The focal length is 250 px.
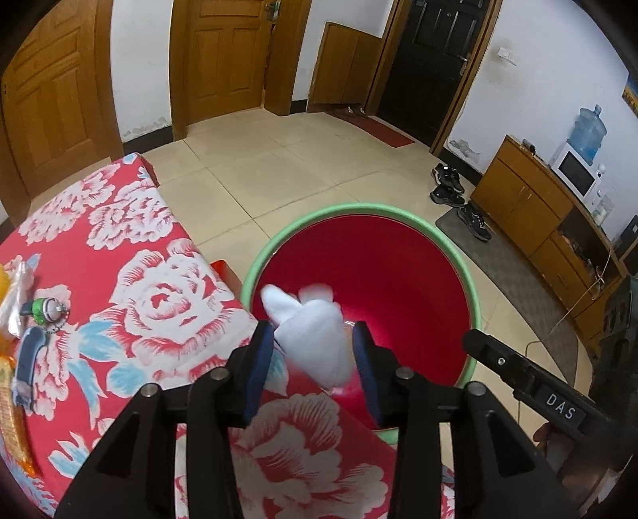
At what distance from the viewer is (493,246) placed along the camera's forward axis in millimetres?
1199

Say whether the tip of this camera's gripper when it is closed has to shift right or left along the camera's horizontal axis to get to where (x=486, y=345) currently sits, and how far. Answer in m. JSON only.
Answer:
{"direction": "right", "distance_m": 0.117}

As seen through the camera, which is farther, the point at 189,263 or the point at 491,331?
the point at 491,331

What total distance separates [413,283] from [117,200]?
378 millimetres

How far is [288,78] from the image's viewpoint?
150.4cm

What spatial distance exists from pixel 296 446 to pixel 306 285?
0.788ft

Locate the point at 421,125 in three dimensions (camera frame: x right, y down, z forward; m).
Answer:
(1.016, -1.343, 1.945)

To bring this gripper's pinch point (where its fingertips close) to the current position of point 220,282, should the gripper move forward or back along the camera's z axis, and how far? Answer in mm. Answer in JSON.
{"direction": "forward", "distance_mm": 33}

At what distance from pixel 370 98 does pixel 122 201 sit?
8.494 feet

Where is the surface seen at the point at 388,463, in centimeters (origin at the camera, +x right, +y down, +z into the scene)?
(4.3, 11.9, 10.6)

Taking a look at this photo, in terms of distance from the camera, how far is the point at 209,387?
0.068m

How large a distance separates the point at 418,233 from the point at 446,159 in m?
2.079

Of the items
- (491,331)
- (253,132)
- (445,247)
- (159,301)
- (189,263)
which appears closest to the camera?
(159,301)

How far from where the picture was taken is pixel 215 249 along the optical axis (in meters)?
0.858

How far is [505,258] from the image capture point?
1.165m

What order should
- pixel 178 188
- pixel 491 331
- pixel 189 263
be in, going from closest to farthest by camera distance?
pixel 189 263 → pixel 491 331 → pixel 178 188

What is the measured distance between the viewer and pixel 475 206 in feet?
4.542

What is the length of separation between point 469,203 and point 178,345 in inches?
65.93

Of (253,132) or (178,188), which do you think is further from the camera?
(253,132)

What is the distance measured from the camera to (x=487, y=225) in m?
1.326

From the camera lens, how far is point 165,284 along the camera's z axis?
153 millimetres

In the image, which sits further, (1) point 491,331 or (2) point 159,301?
(1) point 491,331

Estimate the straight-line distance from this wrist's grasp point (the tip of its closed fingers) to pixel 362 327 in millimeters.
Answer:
30

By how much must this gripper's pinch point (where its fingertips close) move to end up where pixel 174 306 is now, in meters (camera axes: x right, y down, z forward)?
(-0.096, -0.007, 0.015)

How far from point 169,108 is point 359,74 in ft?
5.603

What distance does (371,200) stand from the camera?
47.66 inches

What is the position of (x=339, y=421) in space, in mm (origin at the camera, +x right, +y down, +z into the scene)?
(14, 91, 120)
